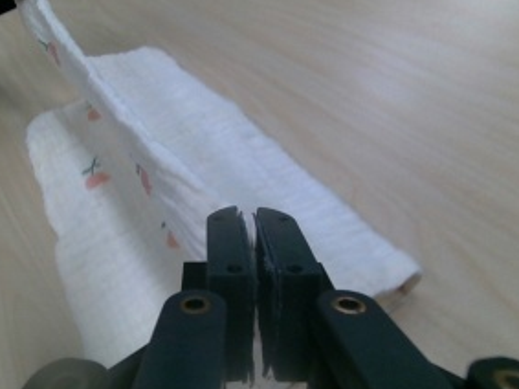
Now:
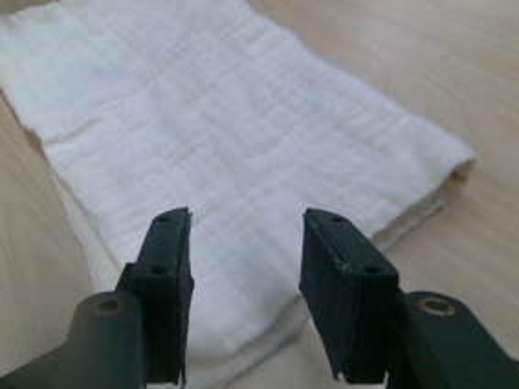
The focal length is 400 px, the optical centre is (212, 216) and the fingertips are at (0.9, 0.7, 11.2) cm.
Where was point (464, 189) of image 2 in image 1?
[410, 308]
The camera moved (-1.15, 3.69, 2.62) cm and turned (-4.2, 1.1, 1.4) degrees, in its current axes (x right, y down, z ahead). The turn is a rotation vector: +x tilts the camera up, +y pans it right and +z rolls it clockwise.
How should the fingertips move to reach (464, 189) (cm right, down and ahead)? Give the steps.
Same point in image 1: (410, 308)
Lens distortion: small
Corrected for the turn = (410, 308) rotated by (4.2, -1.1, -1.4) degrees = (400, 272)
Parallax in y = 272 - 189 = 83 px
Pixels from centre = 272 - 216 = 56 px
Depth = (focal length * move down - pixels from centre * move ahead) / parallax = (400 * 3.69 - 56 * 2.62) / 83 = (1476 - 146.72) / 83 = 1329.28 / 83 = 16.0 cm
Right of the camera = (x - centre x) * depth / focal length = (464 - 212) * 16.0 / 400 = 10.1 cm
Down from the camera = (y - centre y) * depth / focal length = (189 - 216) * 16.0 / 400 = -1.1 cm
From the fingertips = (right, down, depth) - fingertips = (10.1, -1.1, 16.0) - (0.9, 0.7, 11.2) = (9.2, -1.8, 4.8) cm
Between the fingers? no
